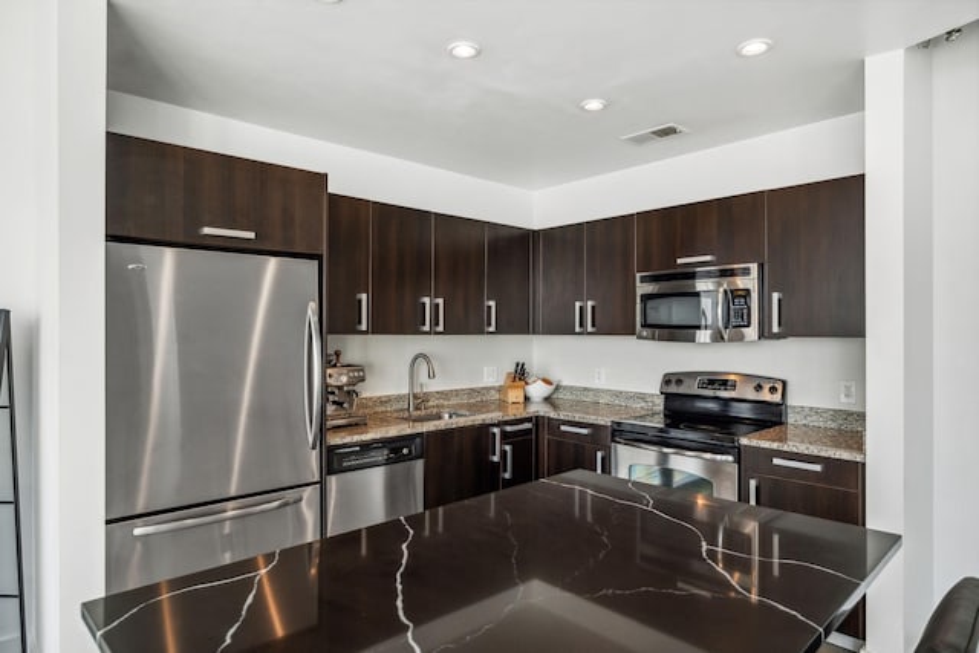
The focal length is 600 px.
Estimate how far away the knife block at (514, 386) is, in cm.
434.8
